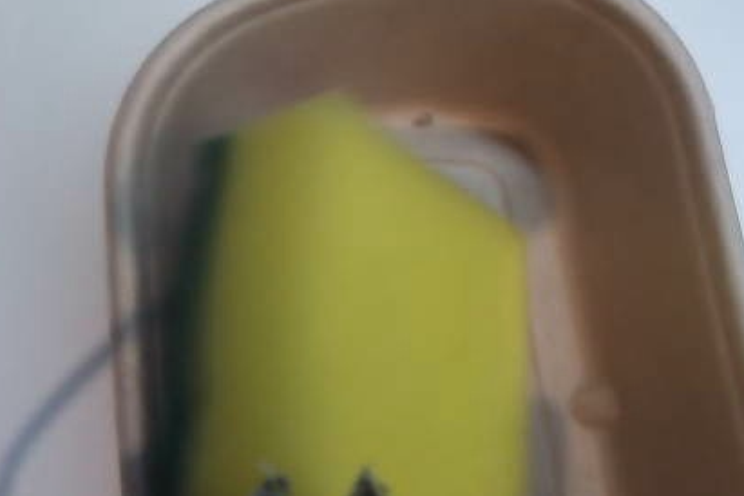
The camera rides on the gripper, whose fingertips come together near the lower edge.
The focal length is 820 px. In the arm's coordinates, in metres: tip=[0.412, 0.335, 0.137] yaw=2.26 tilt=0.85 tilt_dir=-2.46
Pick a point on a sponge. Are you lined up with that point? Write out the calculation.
Sponge: at (353, 339)
Where the gripper would land if it went straight down: (336, 473)
Gap right in the image ≈ 0.002 m
Gap up in the image ≈ 0.022 m
Image right, in the arm's axes = (cos(yaw), sin(yaw)) = (cos(2.26), sin(2.26)) = (-0.636, 0.772)
Image up, in the arm's axes = (-sin(yaw), cos(yaw)) = (-0.772, -0.636)
Move = gap right × image right + gap up × image up = 0.002 × (-0.636, 0.772) + 0.022 × (-0.772, -0.636) = (-0.018, -0.012) m
New position = tip + move = (0.412, 0.335) + (-0.018, -0.012) = (0.394, 0.323) m
Length of the move = √((-0.018)² + (-0.012)²) = 0.022 m
Lined up (within 0.02 m)? 0.022 ≥ 0.02, so no
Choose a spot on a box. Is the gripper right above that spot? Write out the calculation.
Box: at (674, 210)
Where the gripper would land if it went straight down: (336, 473)
Gap right in the image ≈ 0.063 m
Gap up in the image ≈ 0.049 m
Image right, in the arm's axes = (cos(yaw), sin(yaw)) = (cos(2.26), sin(2.26)) = (-0.636, 0.772)
Image up, in the arm's axes = (-sin(yaw), cos(yaw)) = (-0.772, -0.636)
Move = gap right × image right + gap up × image up = 0.063 × (-0.636, 0.772) + 0.049 × (-0.772, -0.636) = (-0.078, 0.017) m
New position = tip + move = (0.412, 0.335) + (-0.078, 0.017) = (0.334, 0.352) m
Length of the move = √((-0.078)² + 0.017²) = 0.080 m
Lined up (within 0.02 m)? 0.080 ≥ 0.02, so no
